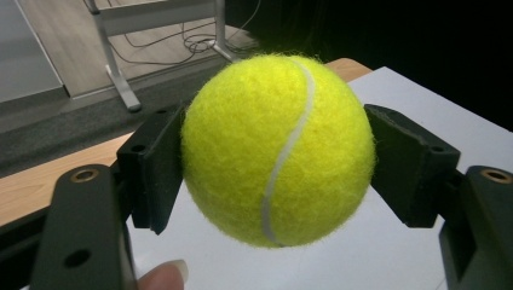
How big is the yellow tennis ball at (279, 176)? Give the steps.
True size: about 6.6 cm
Edges: (272, 54), (283, 245)
Size in the image = sqrt((283 - 272)^2 + (245 - 54)^2) = 191 px
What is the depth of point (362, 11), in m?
1.34
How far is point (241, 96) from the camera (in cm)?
8.2
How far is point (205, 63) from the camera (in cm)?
196.2
